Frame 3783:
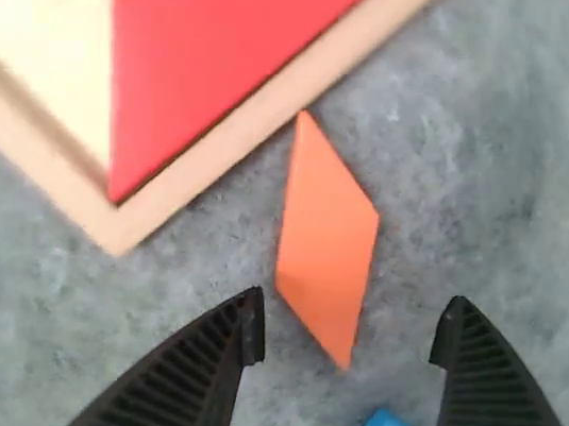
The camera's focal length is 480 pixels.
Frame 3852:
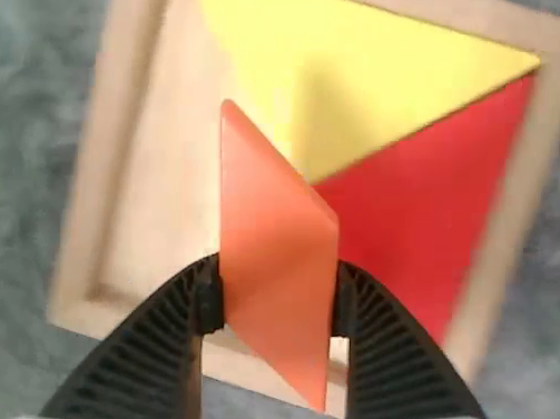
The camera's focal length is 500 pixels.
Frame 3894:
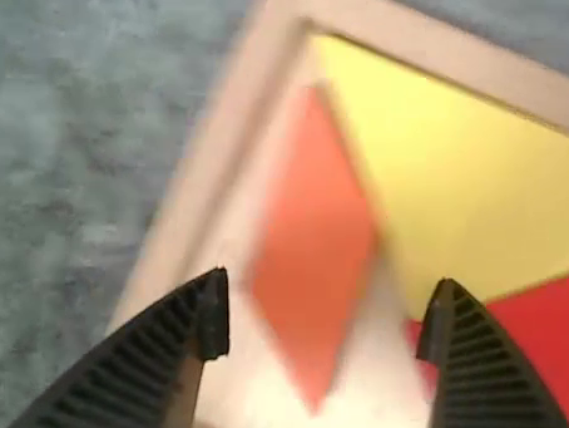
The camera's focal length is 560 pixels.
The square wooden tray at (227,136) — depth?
13.1 cm

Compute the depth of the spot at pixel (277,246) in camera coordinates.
13.0 cm

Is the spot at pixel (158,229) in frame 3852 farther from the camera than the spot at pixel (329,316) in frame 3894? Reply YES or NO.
YES

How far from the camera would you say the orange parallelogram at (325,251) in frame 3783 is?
13.2 cm

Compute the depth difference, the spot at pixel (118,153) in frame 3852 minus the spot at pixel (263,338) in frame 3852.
2.4 cm

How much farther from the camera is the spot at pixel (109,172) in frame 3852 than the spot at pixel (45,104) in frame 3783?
2.9 cm

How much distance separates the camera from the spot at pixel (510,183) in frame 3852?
13.0 cm

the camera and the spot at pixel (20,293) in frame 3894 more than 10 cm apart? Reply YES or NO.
YES

